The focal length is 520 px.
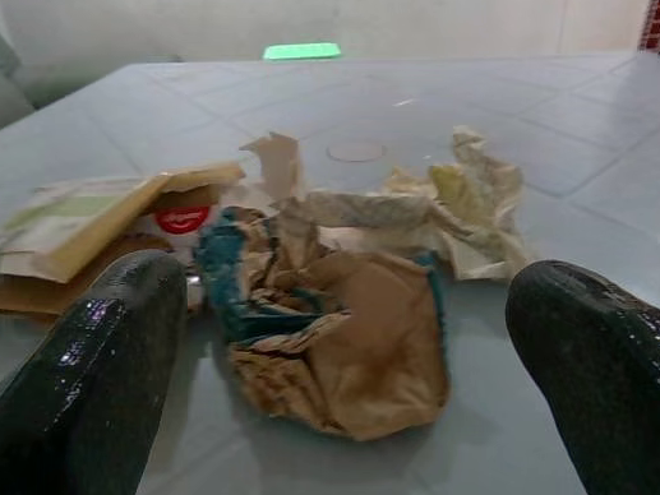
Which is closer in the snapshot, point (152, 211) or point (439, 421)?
point (439, 421)

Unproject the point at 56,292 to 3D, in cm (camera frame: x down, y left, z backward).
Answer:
(2.1, 12.7, -23.5)

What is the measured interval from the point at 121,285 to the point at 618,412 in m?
0.075

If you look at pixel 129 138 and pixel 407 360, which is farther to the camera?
pixel 129 138

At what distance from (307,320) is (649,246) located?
208mm

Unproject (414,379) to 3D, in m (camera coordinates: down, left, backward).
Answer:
(0.048, -0.031, -0.191)

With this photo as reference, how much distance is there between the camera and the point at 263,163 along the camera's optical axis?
1.092 ft

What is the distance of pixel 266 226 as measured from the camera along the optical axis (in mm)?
243

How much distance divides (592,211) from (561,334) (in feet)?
0.886

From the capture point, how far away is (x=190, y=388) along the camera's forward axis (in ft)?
0.665

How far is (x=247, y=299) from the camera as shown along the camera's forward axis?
0.197 metres

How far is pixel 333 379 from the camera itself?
187 millimetres

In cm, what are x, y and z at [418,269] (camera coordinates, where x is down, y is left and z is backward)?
(0.9, -3.5, -20.6)

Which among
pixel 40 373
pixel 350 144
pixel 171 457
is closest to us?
pixel 40 373

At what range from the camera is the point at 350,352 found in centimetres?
19.2

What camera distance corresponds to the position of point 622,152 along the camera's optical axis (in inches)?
16.14

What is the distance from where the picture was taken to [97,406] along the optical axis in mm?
63

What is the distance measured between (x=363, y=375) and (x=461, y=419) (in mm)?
38

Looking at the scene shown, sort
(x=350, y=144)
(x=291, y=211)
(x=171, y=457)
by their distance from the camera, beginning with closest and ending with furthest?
(x=171, y=457)
(x=291, y=211)
(x=350, y=144)

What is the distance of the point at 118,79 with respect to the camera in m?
0.744

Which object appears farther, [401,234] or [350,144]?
[350,144]

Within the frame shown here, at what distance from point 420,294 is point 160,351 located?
0.136 metres

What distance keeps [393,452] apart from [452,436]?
0.070ft
